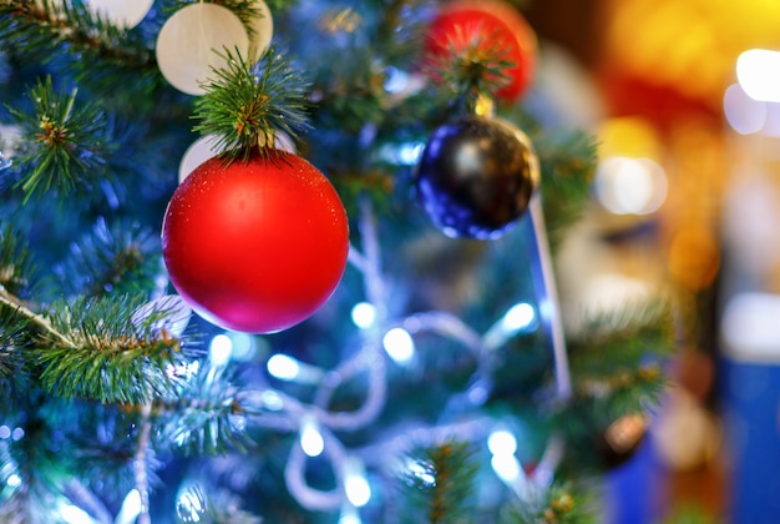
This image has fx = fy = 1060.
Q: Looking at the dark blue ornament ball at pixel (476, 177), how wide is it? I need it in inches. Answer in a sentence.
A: I'd say 2.5 inches.
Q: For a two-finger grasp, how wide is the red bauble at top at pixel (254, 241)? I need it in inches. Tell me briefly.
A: 3.0 inches wide.
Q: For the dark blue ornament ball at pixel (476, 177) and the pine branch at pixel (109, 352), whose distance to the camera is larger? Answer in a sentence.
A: The dark blue ornament ball is farther.
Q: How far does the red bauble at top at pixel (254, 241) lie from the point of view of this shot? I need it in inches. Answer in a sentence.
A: It's roughly 17.0 inches from the lens.
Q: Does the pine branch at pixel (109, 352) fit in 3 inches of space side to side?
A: yes
